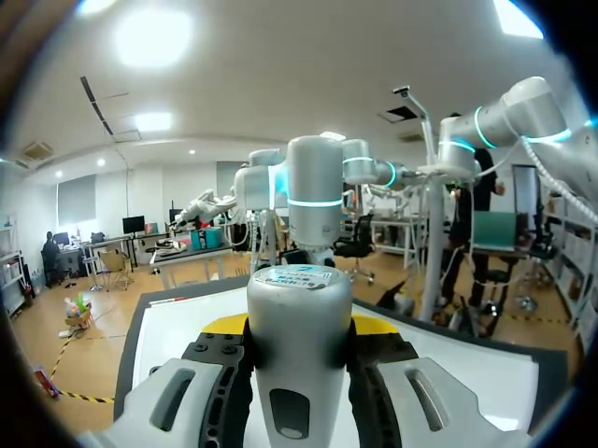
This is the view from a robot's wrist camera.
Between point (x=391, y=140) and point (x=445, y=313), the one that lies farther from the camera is point (x=391, y=140).
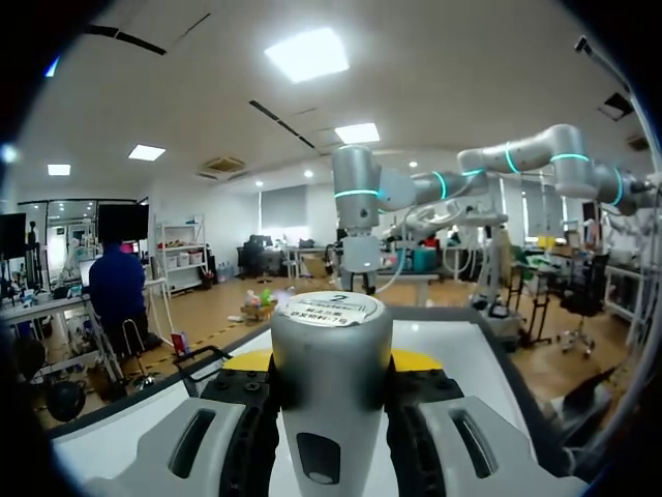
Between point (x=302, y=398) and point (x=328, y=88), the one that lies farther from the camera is point (x=328, y=88).
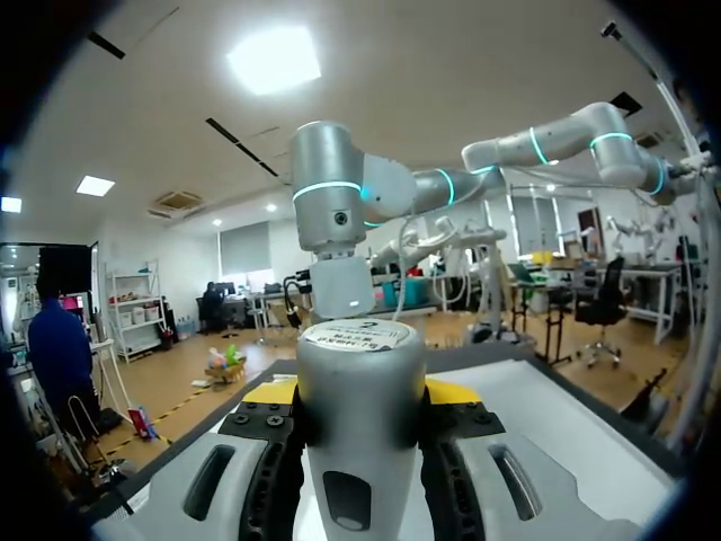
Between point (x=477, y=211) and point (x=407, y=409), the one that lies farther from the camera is point (x=477, y=211).
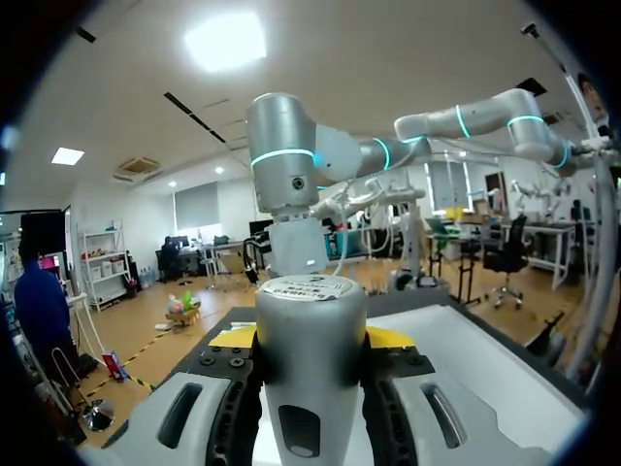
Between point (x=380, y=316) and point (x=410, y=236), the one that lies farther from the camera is point (x=410, y=236).
